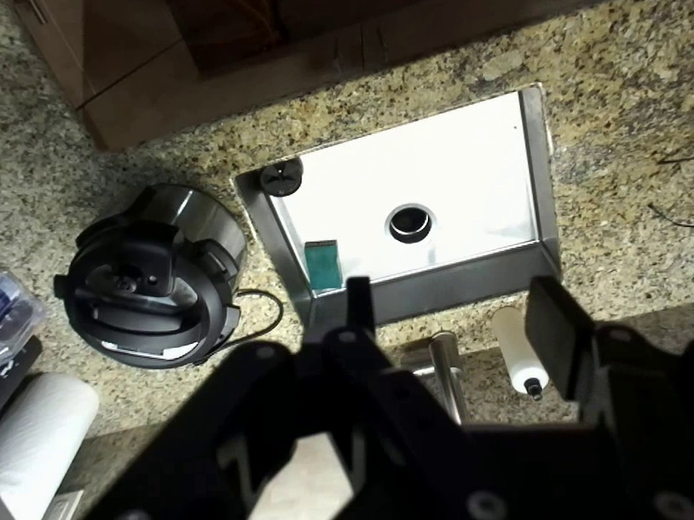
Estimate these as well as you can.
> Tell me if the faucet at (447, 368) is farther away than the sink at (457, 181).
no
